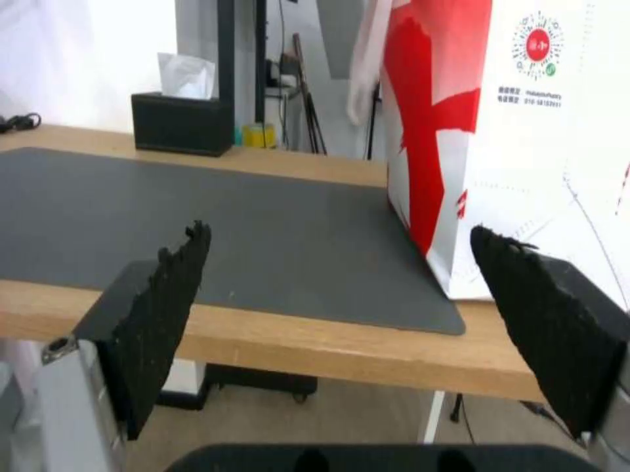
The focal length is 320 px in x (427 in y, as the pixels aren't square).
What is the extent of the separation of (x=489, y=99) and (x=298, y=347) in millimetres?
242

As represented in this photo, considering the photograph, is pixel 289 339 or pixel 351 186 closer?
pixel 289 339

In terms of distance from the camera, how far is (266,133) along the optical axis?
3.726ft

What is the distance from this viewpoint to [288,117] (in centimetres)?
231.7

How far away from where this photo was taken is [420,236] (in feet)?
1.218

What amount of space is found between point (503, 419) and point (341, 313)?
1405 mm

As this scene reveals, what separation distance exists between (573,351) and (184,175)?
0.638m

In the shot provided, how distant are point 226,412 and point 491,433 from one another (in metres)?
1.080

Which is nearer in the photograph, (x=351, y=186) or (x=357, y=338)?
(x=357, y=338)

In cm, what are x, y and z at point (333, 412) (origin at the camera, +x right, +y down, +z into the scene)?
(6.4, 55.9, 134.5)

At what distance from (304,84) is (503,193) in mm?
2540

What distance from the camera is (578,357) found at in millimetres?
82

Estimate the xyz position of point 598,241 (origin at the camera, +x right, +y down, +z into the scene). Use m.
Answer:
(0.281, 0.004, 0.320)

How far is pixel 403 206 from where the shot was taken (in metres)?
0.408

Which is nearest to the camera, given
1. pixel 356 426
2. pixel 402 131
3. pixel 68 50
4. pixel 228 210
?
pixel 402 131

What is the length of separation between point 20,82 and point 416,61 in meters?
1.097

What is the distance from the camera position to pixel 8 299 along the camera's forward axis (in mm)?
294

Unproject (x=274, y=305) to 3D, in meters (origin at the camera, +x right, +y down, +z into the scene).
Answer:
(-0.044, 0.052, 0.317)

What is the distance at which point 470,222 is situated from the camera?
0.318 m

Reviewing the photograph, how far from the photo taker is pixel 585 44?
281 mm

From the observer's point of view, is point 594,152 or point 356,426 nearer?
point 594,152

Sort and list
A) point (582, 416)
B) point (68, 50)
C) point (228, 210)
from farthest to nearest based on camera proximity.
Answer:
point (68, 50) > point (228, 210) > point (582, 416)

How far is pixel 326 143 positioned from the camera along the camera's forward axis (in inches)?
125.20
